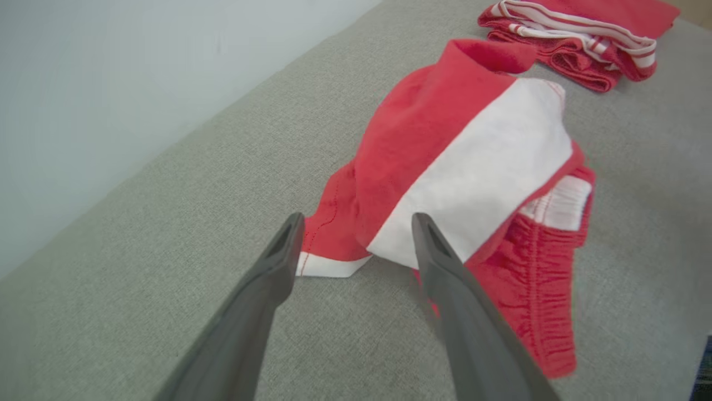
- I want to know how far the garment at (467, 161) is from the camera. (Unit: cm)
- Its depth is about 10.7 cm.
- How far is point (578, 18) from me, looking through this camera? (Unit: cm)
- It's about 24.7 cm away.
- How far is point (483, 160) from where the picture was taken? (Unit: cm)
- 10.6 cm from the camera.
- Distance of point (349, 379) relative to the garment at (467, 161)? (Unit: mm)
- That's roughly 127 mm.
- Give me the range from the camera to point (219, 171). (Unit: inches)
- Its depth is about 9.6 in.
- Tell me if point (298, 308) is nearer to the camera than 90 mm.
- No
